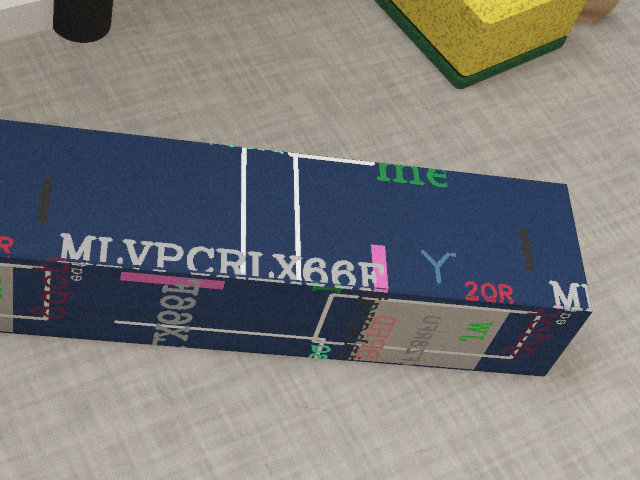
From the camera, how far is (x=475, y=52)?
0.407 m

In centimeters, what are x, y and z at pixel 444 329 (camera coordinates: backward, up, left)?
(-33.1, -2.6, -3.6)

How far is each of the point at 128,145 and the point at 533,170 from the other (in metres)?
0.153

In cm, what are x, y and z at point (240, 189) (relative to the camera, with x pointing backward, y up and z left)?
(-32.3, 1.4, 2.2)

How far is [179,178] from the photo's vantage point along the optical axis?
0.321m

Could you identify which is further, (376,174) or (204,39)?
(204,39)

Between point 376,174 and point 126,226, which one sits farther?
point 376,174

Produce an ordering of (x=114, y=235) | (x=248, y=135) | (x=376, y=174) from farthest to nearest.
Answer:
(x=248, y=135) → (x=376, y=174) → (x=114, y=235)

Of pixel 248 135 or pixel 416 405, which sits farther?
pixel 248 135

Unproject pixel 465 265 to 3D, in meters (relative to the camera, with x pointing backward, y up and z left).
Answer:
(-0.324, -0.007, -0.041)

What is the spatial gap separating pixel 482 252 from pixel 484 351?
0.032 metres

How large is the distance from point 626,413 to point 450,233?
0.082 metres

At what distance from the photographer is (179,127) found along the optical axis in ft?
1.259

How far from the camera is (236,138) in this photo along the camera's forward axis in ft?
1.267

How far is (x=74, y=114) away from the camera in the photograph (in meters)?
0.377

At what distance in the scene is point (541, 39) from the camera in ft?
1.412

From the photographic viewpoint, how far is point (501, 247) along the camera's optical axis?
331 mm

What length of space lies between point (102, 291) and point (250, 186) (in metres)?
0.051

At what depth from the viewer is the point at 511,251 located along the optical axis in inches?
13.03

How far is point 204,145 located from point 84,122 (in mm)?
65

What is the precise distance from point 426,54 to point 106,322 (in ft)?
0.561

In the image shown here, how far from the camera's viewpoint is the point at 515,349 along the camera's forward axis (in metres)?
0.341

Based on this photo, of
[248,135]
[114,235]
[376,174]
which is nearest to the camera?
[114,235]
